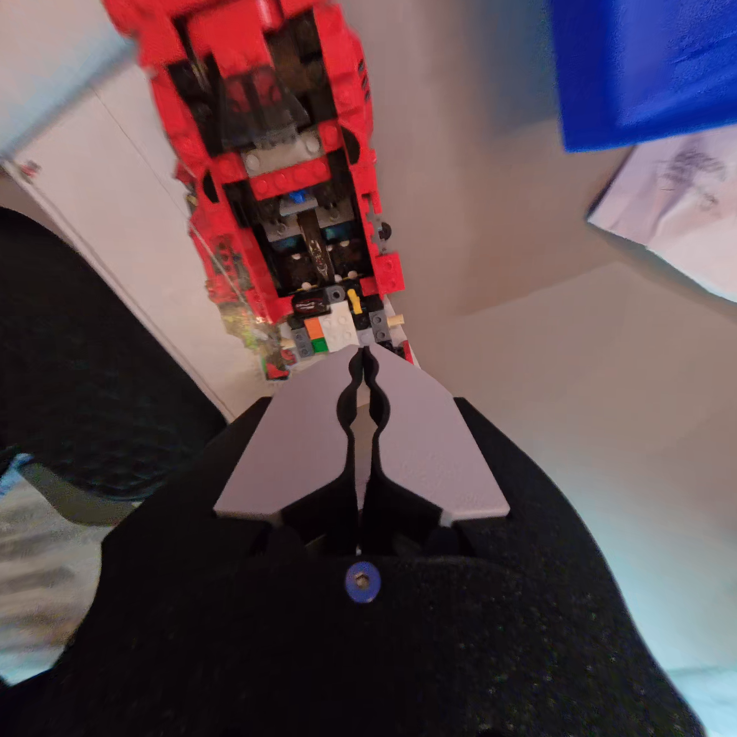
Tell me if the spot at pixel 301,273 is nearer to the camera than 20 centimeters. Yes
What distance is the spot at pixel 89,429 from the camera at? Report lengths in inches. 7.3 inches
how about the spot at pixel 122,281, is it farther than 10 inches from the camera No
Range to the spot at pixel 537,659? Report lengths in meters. 0.042 meters
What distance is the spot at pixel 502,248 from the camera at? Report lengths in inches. 5.7 inches
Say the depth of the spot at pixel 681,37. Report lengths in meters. 0.108 meters
